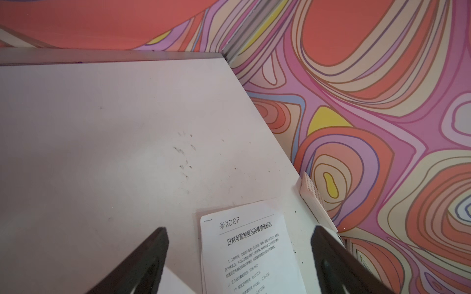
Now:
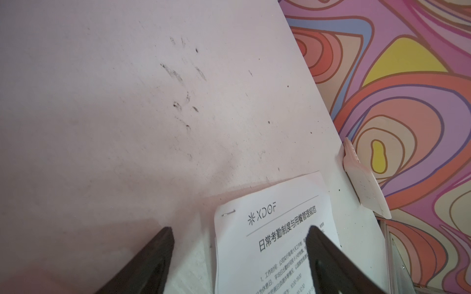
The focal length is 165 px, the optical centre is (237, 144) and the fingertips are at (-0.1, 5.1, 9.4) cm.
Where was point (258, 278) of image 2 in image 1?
[226, 260]
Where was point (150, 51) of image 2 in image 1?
[168, 142]
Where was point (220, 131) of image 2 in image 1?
[204, 177]
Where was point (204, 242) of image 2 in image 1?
[195, 235]
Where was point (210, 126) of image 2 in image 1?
[198, 174]
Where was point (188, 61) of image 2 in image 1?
[187, 142]
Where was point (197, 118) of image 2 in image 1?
[191, 171]
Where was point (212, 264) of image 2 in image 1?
[199, 248]
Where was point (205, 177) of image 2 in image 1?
[195, 202]
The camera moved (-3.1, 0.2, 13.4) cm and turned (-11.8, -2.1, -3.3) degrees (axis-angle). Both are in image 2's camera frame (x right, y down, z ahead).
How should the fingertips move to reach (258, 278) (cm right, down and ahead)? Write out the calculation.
In image 1: (226, 260)
Lens distortion: small
With the camera's turn undone = (226, 260) rotated by (11.8, 2.1, 3.3) degrees = (228, 214)
Disparity in y = 214 − 278 = -64 px
Pixels from centre = 214 − 144 = 70 px
Depth = (focal length × move down − pixels from centre × move ahead) / disparity = (165 × 0.2 − 70 × 13.4) / (-64) = (33 − 938) / (-64) = -905 / (-64) = 14.1 cm
Right of the camera ≈ 1.8 cm
Down from the camera ≈ 10.7 cm
From the fingertips = (right, down, depth) − fingertips = (1.8, 10.7, 14.1) − (-0.1, 5.1, 9.4) = (1.9, 5.6, 4.7) cm
Between the fingers? no
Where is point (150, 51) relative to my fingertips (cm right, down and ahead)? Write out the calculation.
In image 1: (168, 142)
Lens distortion: small, but non-square pixels can throw off triangulation
Depth ≈ 12.0 cm
Right of the camera ≈ -6.3 cm
Down from the camera ≈ -6.4 cm
From the fingertips = (right, down, depth) − fingertips = (-6.3, -6.4, 12.0) − (-0.1, 5.1, 9.4) = (-6.2, -11.5, 2.6) cm
Between the fingers? no
